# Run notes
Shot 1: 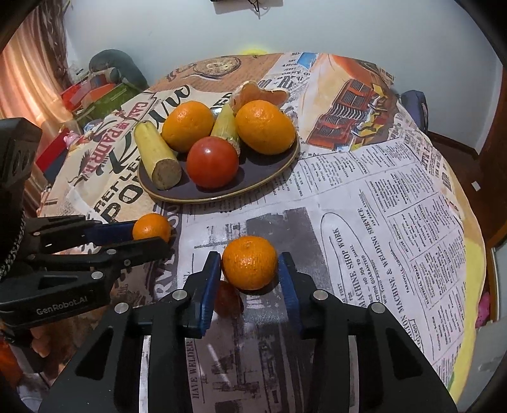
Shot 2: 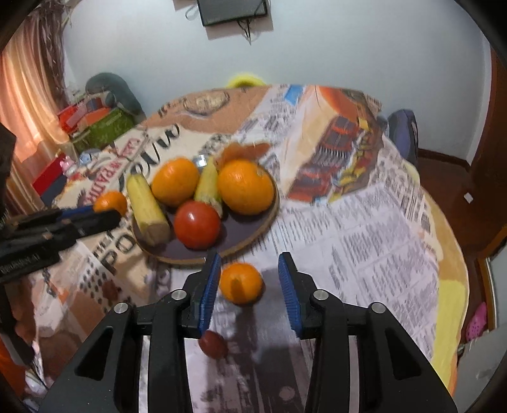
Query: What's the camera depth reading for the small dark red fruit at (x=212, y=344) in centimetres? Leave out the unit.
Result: 12.9
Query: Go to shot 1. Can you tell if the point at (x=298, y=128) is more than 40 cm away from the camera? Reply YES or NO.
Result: NO
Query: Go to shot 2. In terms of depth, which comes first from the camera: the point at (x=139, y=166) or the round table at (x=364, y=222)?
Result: round table at (x=364, y=222)
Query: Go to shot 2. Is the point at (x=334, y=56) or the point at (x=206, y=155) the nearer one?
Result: point at (x=206, y=155)
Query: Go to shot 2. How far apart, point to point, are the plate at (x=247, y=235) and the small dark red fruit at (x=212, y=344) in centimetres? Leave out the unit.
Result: 11.0
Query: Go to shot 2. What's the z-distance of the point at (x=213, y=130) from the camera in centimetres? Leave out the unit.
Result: 41.0
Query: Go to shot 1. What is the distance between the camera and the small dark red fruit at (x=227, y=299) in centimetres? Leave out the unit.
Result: 12.6
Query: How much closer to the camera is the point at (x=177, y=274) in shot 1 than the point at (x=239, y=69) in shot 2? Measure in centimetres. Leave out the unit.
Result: 87.9
